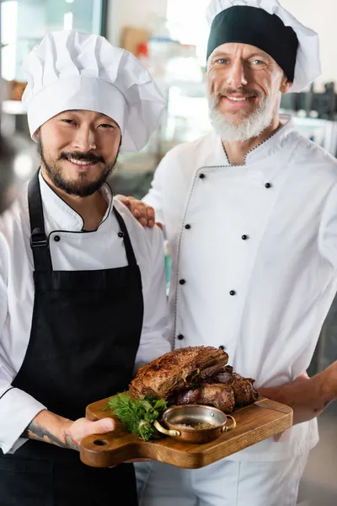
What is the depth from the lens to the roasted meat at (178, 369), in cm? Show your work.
Edge pixels: (133, 394), (223, 350)
Real size across the line of sight ≈ 26.9 cm
Size in the image = √((223 - 133)² + (394 - 350)²) = 100 px
Focal length ≈ 670 px
Depth = focal length · real size / size in the image = 670 · 26.9 / 100 = 180.2 cm
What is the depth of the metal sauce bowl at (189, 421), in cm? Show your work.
Edge pixels: (154, 421), (231, 429)
Real size across the line of sight ≈ 18.9 cm
Size in the image = √((231 - 154)² + (429 - 421)²) = 77 px
Depth = focal length · real size / size in the image = 670 · 18.9 / 77 = 164.5 cm
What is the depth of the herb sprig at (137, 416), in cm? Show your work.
Edge pixels: (108, 401), (163, 412)
Real size across the line of sight ≈ 13.7 cm
Size in the image = √((163 - 108)² + (412 - 401)²) = 56 px
Depth = focal length · real size / size in the image = 670 · 13.7 / 56 = 163.9 cm
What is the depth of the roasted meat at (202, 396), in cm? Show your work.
Edge pixels: (178, 395), (234, 406)
Real size across the line of sight ≈ 15.0 cm
Size in the image = √((234 - 178)² + (406 - 395)²) = 57 px
Depth = focal length · real size / size in the image = 670 · 15.0 / 57 = 176.3 cm
